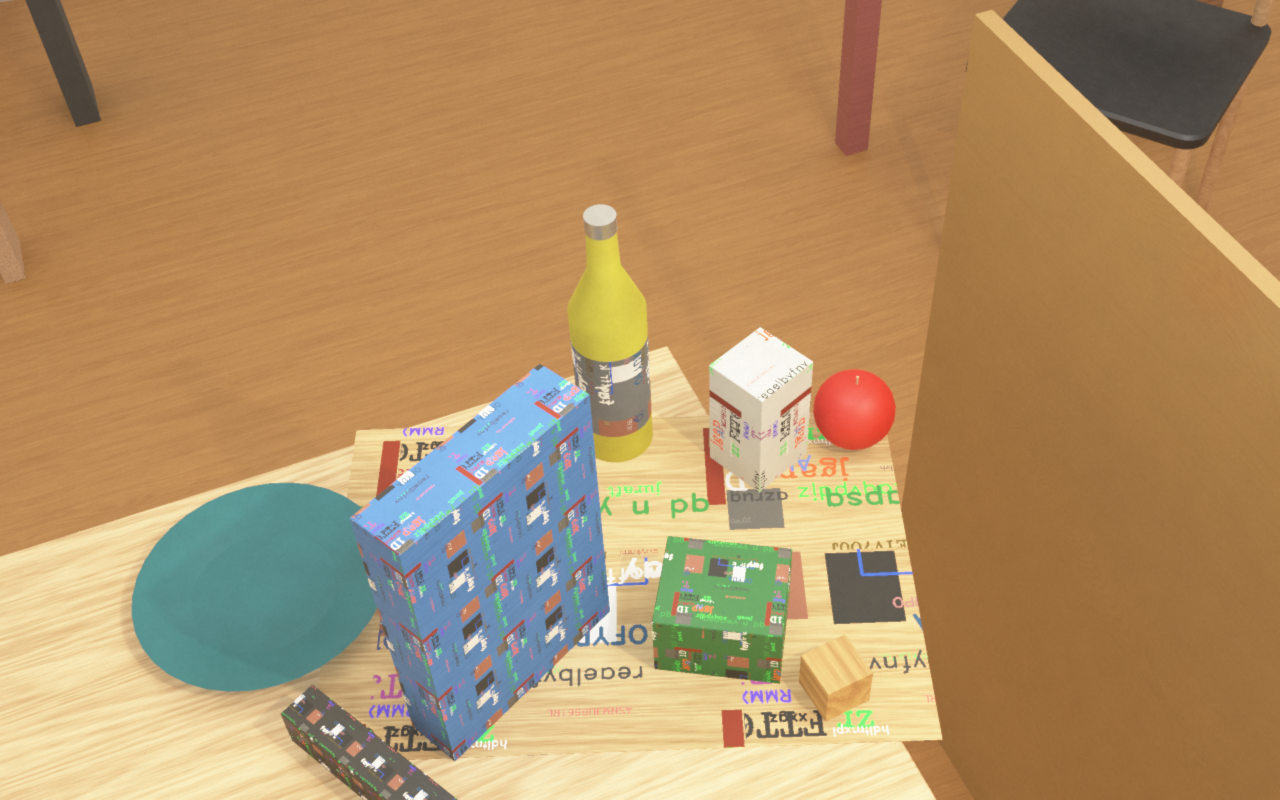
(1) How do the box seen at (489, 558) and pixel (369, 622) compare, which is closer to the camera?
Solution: the box seen at (489, 558)
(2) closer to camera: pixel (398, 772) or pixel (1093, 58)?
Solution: pixel (398, 772)
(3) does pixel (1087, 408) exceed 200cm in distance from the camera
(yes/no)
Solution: no
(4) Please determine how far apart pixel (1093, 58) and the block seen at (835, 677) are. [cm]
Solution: around 171cm
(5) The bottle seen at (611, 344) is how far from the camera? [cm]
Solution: around 138cm
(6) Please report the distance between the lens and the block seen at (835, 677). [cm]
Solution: around 127cm
